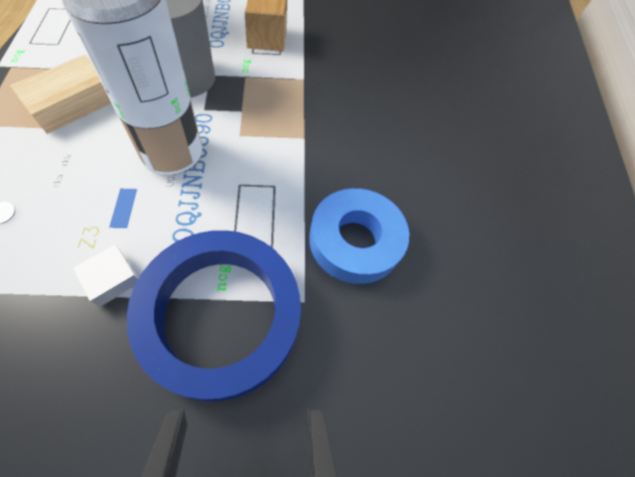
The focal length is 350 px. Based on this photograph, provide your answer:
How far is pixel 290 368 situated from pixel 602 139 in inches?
14.16

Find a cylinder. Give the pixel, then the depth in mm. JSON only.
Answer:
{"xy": [192, 44], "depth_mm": 290}

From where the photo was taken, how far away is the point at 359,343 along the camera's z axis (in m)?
0.243

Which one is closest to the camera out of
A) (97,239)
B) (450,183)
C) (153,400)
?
(153,400)

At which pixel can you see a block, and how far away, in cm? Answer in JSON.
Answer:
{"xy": [106, 275], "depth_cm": 22.7}

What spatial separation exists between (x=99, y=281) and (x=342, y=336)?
6.60 inches

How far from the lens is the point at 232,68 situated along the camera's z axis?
0.356 metres

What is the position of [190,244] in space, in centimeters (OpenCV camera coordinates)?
(-8.8, 0.4, 23.5)

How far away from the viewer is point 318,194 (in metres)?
0.296

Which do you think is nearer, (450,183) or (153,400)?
(153,400)

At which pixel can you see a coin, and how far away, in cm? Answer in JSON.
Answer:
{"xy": [1, 213], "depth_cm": 25.1}

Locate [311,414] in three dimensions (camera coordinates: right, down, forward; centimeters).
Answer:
(-0.2, 5.4, 10.9)

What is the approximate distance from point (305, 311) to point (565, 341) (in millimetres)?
180

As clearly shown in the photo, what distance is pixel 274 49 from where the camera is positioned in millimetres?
371

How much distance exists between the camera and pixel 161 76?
210 millimetres

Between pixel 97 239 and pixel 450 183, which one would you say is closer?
pixel 97 239

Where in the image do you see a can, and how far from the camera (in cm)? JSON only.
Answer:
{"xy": [141, 78], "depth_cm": 20.3}

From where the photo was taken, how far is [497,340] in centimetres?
25.6

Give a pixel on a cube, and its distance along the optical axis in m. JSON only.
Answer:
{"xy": [266, 24], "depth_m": 0.348}

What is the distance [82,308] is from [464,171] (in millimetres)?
322

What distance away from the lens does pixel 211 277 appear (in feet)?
0.822

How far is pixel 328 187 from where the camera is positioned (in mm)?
300
